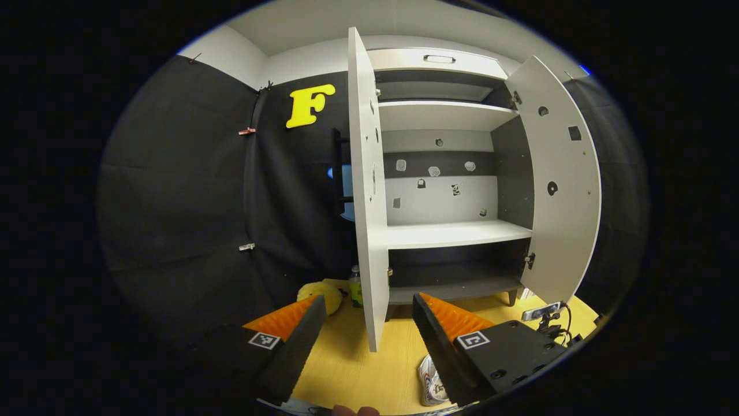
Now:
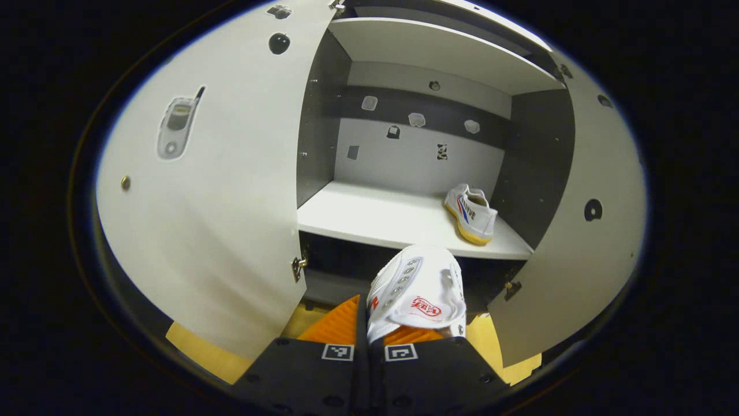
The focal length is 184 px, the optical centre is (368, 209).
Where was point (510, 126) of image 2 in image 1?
[494, 156]
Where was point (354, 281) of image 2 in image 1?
[420, 287]
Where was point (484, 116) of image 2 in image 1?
[476, 155]
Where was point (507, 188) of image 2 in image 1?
[505, 200]
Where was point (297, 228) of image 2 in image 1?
[388, 247]
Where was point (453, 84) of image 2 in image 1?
[450, 139]
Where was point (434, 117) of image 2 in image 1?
[444, 166]
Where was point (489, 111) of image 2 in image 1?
[478, 151]
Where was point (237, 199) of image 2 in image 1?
[378, 220]
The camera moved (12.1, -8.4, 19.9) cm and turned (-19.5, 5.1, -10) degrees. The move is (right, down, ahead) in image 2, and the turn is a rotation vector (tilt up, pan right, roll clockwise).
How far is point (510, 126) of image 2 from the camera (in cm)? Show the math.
In image 1: (494, 156)
Lens distortion: too large to triangulate
Depth by eye ≈ 36.6 cm
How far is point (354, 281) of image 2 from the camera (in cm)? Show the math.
In image 1: (420, 287)
Lens distortion: too large to triangulate
Depth by eye ≈ 41.0 cm
